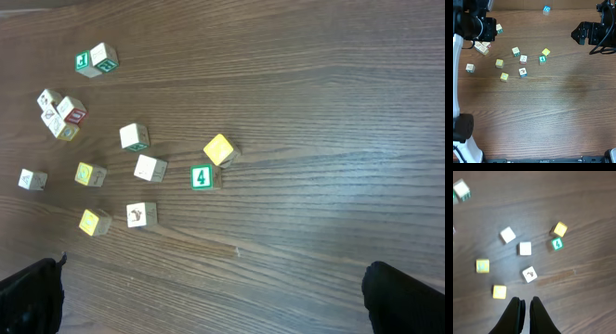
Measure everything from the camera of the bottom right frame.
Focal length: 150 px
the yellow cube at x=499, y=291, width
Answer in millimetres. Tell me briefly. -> About 29 millimetres.
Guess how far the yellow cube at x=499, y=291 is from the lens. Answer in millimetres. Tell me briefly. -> That's 354 millimetres.
